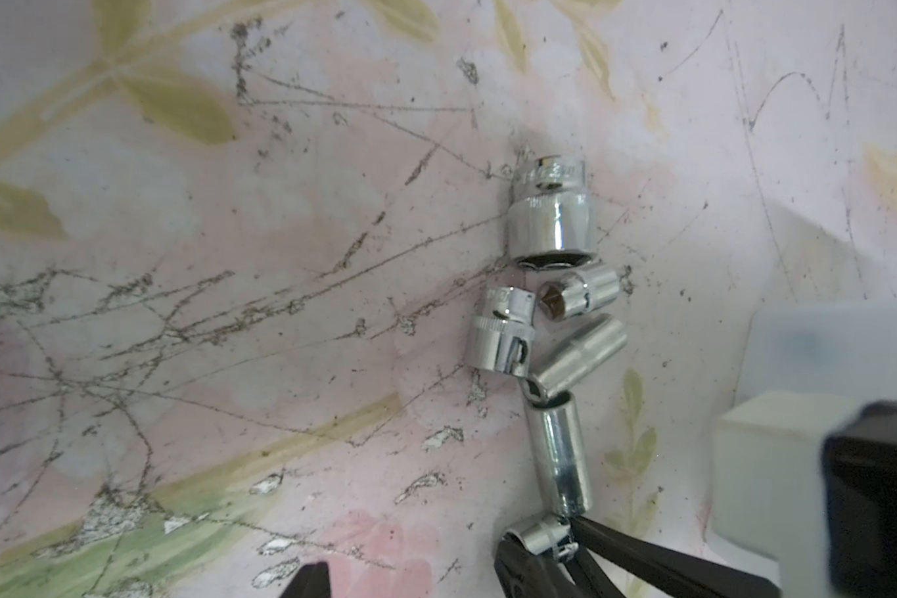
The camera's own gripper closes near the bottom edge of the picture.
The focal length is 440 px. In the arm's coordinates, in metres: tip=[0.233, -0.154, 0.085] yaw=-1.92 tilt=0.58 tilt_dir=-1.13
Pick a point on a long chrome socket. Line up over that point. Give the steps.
Long chrome socket: at (551, 417)
Going straight down, the gripper lands at: (345, 476)
Gap right in the picture ≈ 0.078 m
Gap up in the picture ≈ 0.016 m
Picture right, in the arm's axes = (cos(yaw), sin(yaw)) = (cos(-1.92), sin(-1.92)) = (-0.342, -0.940)
Picture up, in the arm's axes = (-sin(yaw), cos(yaw)) = (0.940, -0.342)
Move = gap right × picture right + gap up × picture up = 0.078 × (-0.342, -0.940) + 0.016 × (0.940, -0.342) = (-0.012, -0.079) m
Goal = tip + move = (0.233, -0.154) + (-0.012, -0.079) = (0.221, -0.233) m
Length of the move = √((-0.012)² + (-0.079)²) = 0.080 m
Already lined up (within 0.02 m)? 0.080 ≥ 0.02, so no
